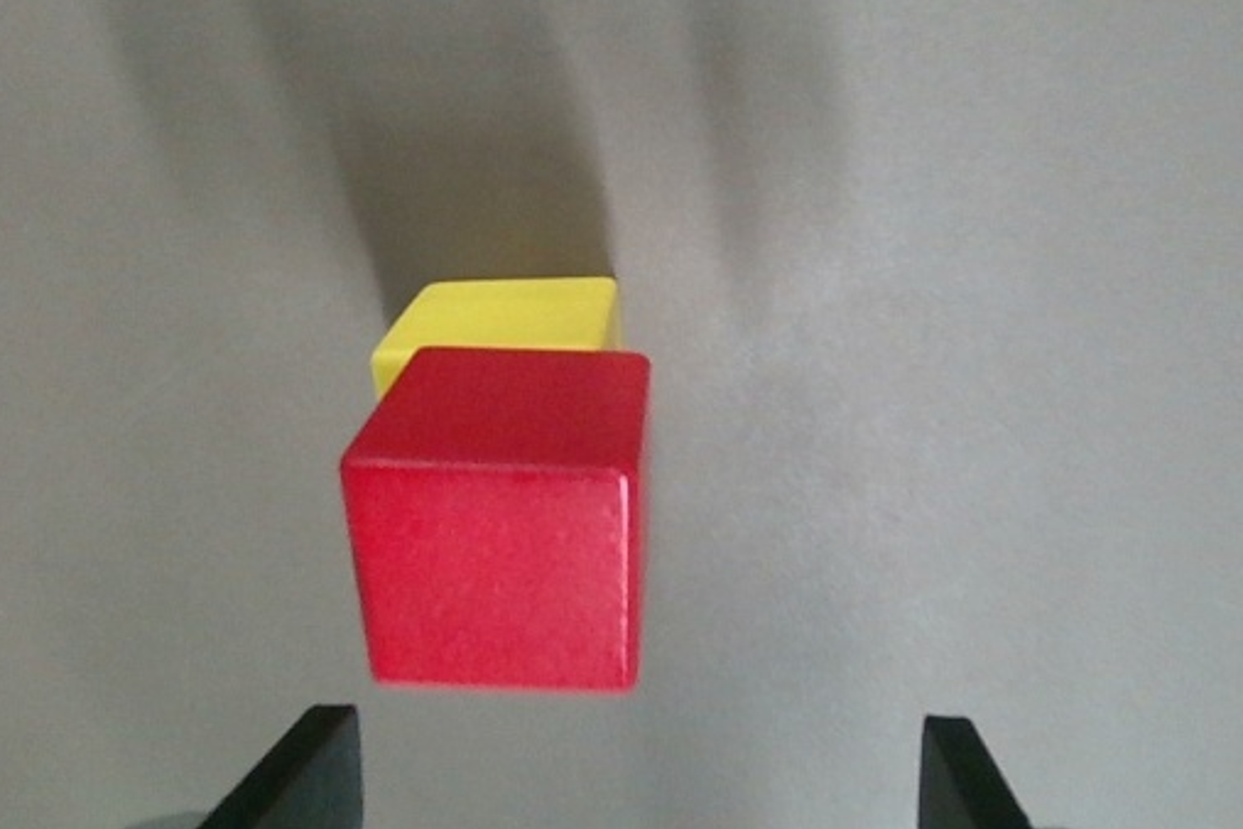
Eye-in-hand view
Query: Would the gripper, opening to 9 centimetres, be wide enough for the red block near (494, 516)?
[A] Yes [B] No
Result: A
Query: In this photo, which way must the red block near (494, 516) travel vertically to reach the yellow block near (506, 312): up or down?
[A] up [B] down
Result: A
